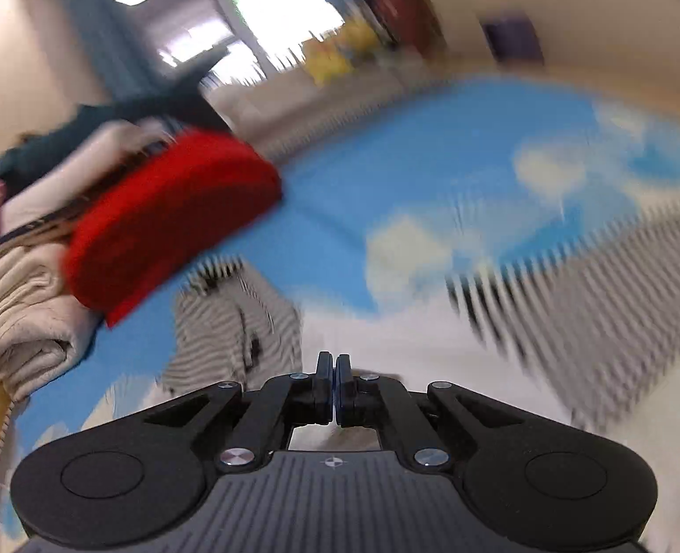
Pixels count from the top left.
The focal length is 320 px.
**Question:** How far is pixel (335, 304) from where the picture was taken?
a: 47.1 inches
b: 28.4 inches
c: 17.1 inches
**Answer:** c: 17.1 inches

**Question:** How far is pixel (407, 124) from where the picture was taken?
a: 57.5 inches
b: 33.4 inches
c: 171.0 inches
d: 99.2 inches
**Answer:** b: 33.4 inches

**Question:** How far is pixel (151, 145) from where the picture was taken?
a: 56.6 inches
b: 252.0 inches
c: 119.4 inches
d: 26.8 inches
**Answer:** d: 26.8 inches

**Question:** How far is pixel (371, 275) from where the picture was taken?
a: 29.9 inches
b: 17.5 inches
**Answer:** b: 17.5 inches

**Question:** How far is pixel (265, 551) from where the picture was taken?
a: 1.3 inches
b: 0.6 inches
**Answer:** a: 1.3 inches

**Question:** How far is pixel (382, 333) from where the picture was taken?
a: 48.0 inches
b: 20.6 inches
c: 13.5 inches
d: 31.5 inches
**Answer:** c: 13.5 inches

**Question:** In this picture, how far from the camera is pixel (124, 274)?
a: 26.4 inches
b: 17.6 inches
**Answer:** a: 26.4 inches

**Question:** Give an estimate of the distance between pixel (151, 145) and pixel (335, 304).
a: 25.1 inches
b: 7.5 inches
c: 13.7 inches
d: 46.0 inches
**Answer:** a: 25.1 inches

